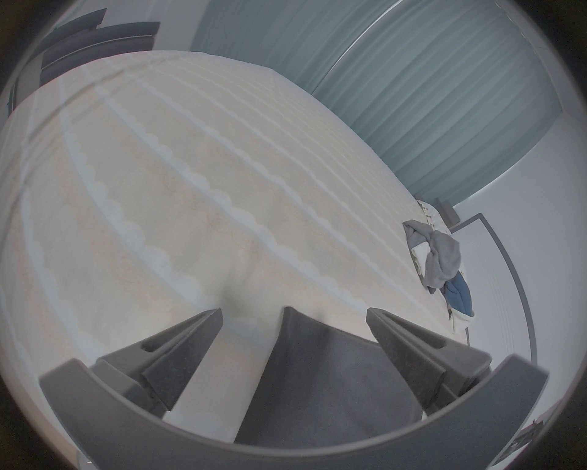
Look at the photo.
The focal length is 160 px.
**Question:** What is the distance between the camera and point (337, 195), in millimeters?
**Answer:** 270 mm

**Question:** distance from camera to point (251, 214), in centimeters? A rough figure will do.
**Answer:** 15 cm

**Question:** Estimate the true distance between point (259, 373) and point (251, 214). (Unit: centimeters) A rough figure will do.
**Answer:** 14 cm

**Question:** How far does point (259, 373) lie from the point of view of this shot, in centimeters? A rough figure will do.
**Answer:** 9 cm

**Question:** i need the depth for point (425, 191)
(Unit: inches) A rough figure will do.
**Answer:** 49 in

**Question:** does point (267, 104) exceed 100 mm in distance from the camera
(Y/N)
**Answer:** Y

